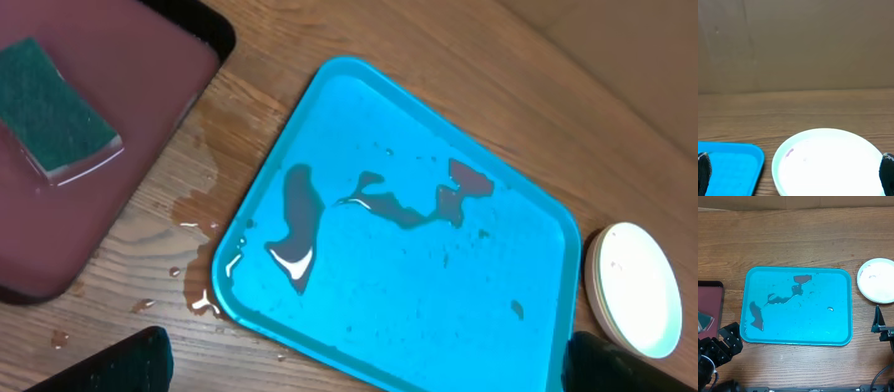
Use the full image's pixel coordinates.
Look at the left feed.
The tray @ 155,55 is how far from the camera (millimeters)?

Approx. 365 mm.

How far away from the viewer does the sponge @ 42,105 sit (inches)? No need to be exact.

Approx. 11 in.

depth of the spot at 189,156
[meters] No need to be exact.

Approx. 0.36 m.

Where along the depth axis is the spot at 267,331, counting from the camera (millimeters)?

Approx. 328 mm.

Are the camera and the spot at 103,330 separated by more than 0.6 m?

No.

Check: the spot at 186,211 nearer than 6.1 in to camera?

No.

